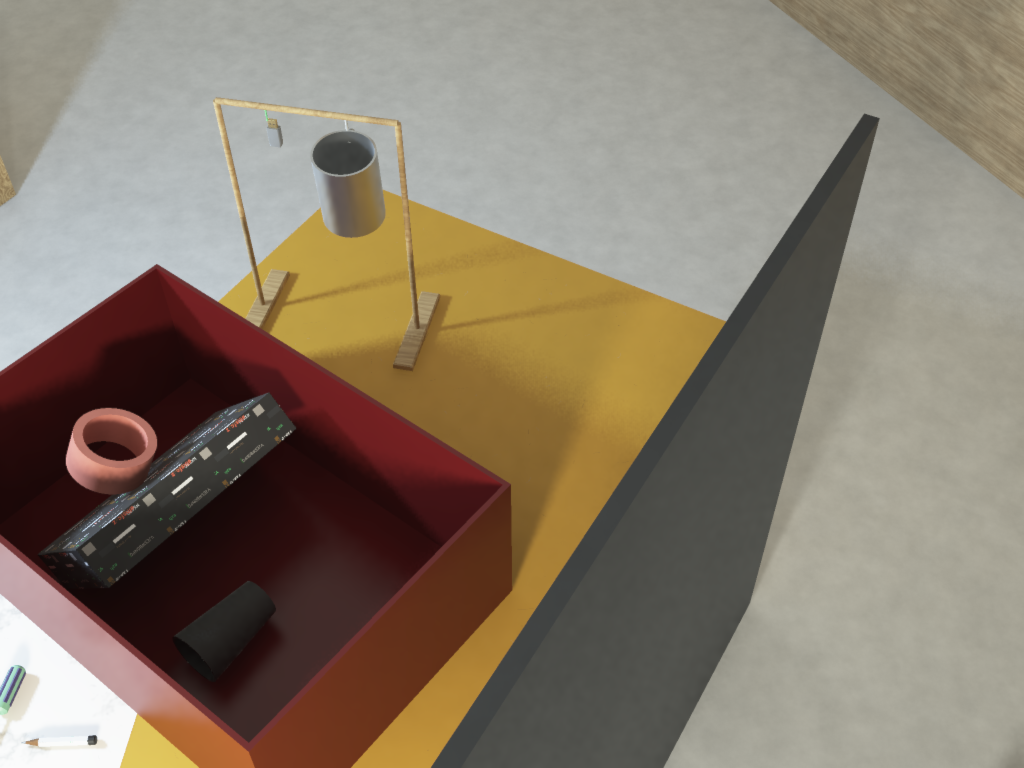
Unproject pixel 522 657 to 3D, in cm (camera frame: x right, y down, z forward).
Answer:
(0.9, 22.3, 96.0)

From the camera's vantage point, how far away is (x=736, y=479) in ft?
5.076

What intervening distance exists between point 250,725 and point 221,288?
1707 millimetres

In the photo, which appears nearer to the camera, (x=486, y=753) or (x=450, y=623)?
(x=486, y=753)

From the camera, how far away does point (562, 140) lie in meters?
3.288

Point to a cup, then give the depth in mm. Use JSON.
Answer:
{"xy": [224, 630], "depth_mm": 1372}

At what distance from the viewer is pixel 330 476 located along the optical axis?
160.3 centimetres

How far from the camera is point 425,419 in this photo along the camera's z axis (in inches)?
65.93

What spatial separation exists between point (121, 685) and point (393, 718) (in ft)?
1.012

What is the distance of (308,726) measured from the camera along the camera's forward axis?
119.0 centimetres

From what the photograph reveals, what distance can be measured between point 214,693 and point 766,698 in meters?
1.135

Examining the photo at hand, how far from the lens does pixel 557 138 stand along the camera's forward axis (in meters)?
3.294

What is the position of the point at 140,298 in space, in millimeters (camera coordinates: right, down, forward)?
(-494, -114, 1568)

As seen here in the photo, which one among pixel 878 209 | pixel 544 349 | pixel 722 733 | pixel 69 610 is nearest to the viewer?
pixel 69 610

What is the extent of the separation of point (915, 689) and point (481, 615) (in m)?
1.097

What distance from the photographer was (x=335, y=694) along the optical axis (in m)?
1.206

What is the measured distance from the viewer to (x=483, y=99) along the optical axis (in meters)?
3.423

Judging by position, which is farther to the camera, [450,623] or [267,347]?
[267,347]
